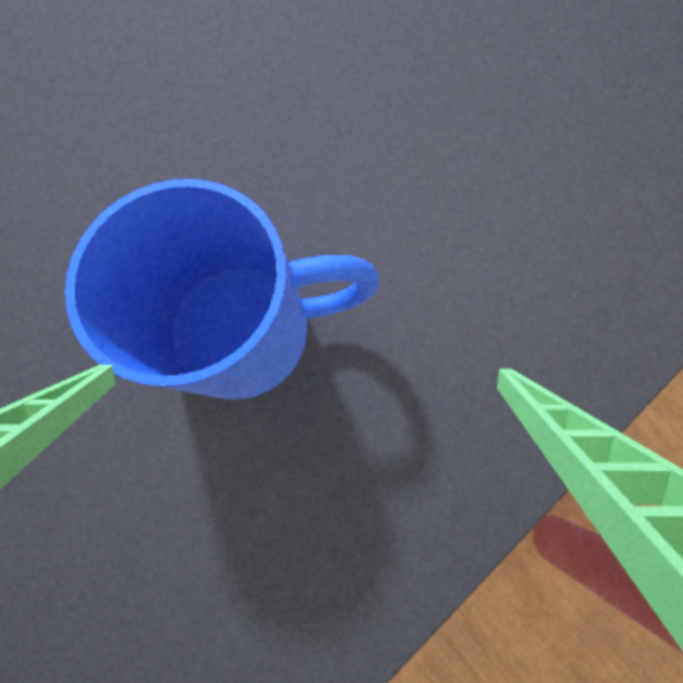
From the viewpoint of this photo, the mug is 231 mm away.
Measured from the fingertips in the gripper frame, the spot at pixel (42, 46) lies 191 mm left, 140 mm up and 212 mm forward.
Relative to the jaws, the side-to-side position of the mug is 70 mm left.
